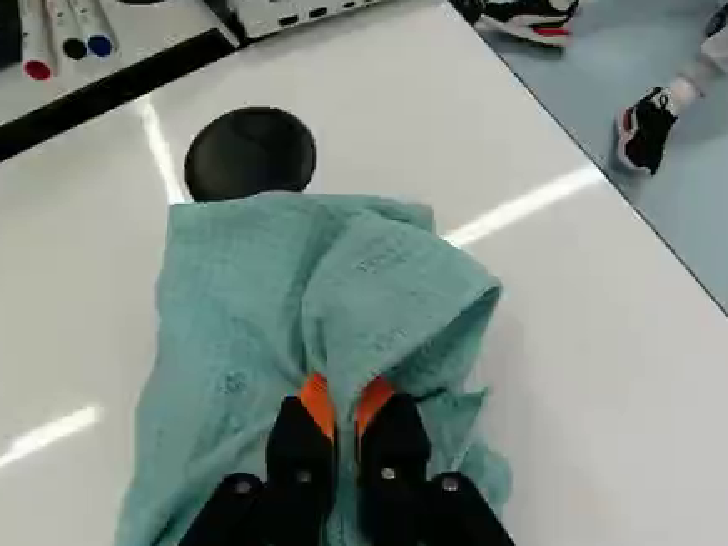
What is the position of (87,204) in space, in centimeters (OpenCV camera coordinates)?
(-18.7, -4.6, 26.5)

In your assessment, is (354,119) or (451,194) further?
(354,119)

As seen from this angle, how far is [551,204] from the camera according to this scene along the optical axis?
25.7 cm

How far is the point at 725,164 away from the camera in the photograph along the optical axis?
3.984 ft

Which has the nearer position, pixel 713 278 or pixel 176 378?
pixel 176 378

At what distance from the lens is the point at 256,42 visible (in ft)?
1.048

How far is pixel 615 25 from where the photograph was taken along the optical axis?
145.0 cm

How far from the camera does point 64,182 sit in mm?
273

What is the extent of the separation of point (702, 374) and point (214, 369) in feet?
0.824

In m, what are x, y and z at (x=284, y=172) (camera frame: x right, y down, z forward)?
(-0.053, -0.065, 0.270)

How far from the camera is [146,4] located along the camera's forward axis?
33.7cm

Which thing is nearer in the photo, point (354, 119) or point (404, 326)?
point (404, 326)

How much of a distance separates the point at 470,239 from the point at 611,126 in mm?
1303

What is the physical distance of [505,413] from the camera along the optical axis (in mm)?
206

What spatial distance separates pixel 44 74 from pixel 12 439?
0.269 m

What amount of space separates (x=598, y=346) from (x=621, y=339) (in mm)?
14

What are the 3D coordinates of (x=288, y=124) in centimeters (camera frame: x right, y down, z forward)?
(-5.3, -10.2, 28.6)

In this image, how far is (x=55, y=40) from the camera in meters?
0.322

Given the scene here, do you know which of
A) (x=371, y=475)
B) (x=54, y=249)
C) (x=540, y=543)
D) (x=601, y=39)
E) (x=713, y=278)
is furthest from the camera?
(x=601, y=39)

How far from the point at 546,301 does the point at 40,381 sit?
0.973 ft

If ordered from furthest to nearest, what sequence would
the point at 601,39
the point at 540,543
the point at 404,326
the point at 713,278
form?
the point at 601,39
the point at 713,278
the point at 540,543
the point at 404,326

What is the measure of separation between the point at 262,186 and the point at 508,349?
0.182 metres

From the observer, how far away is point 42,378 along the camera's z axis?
0.714 ft
